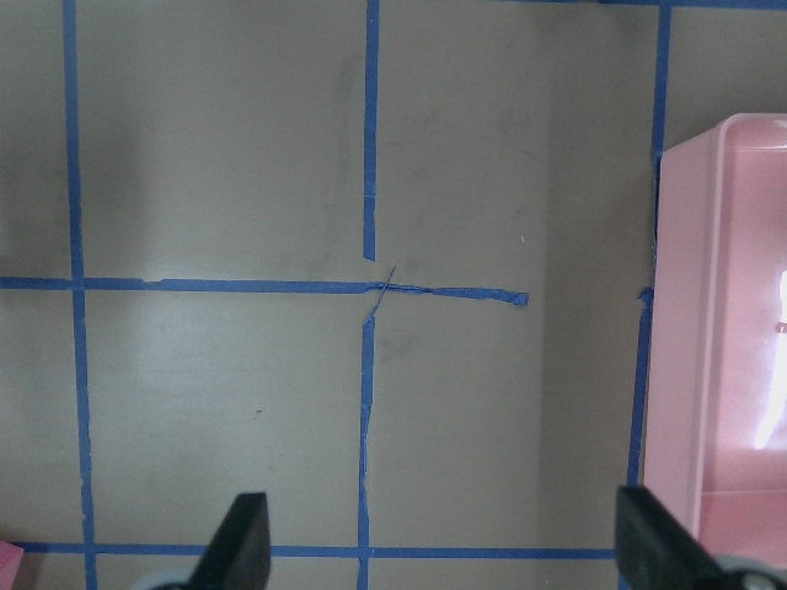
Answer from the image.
Query: The gripper tips — how far from the pink bin at (726, 307) (mm)?
Result: roughly 424 mm
